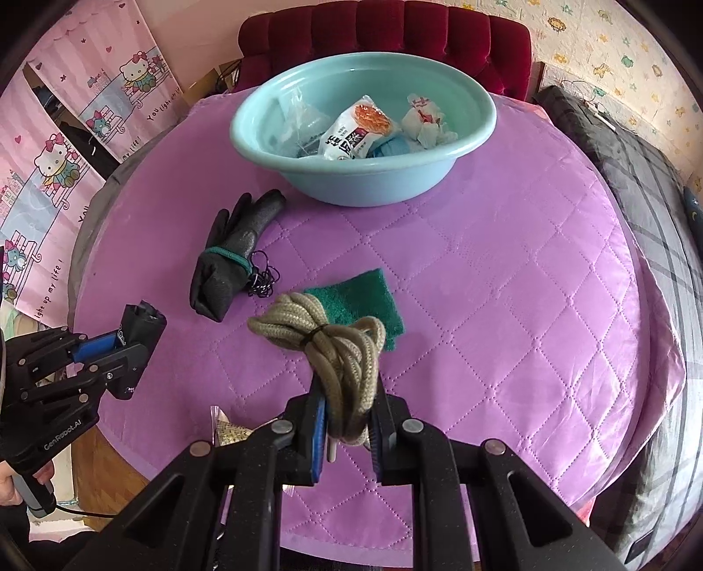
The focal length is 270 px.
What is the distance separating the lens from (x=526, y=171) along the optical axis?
0.819 feet

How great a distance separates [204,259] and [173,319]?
0.094m

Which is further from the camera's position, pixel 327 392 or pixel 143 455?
pixel 143 455

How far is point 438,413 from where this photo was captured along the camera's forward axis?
187 mm

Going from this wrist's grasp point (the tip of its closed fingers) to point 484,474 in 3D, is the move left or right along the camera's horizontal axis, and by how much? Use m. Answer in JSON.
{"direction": "right", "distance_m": 0.038}

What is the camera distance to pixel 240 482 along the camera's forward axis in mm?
54

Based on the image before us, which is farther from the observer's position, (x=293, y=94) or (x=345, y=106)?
(x=345, y=106)

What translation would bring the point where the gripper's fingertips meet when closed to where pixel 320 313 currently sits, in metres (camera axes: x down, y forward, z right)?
(-0.032, 0.005, -0.014)

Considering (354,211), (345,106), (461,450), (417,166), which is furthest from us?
(345,106)

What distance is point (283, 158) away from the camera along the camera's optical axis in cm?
17.2

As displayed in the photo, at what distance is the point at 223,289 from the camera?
0.205m

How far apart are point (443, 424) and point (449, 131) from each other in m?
0.295

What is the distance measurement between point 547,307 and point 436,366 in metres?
0.120

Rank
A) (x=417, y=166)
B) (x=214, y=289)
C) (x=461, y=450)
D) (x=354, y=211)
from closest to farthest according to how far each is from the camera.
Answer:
1. (x=461, y=450)
2. (x=417, y=166)
3. (x=214, y=289)
4. (x=354, y=211)

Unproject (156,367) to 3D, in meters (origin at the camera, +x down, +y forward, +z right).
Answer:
(0.068, 0.234, -0.206)

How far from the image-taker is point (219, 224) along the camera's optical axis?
251mm

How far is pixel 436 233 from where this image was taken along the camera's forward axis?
241 millimetres

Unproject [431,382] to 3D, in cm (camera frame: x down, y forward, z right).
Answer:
(6.0, 19.6, 6.6)

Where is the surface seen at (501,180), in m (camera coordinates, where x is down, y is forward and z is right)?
(-0.144, 0.250, 0.178)

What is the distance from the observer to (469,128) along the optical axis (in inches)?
8.09

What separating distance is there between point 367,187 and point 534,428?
0.807ft

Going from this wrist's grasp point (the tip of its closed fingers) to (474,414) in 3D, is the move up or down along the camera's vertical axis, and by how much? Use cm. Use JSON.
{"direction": "down", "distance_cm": 4.9}

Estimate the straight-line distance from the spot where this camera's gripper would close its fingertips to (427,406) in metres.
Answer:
0.096

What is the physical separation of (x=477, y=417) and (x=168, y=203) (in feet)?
1.477

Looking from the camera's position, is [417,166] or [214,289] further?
[214,289]

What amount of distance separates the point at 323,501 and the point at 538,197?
0.375 m

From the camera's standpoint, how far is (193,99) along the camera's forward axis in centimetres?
85.3
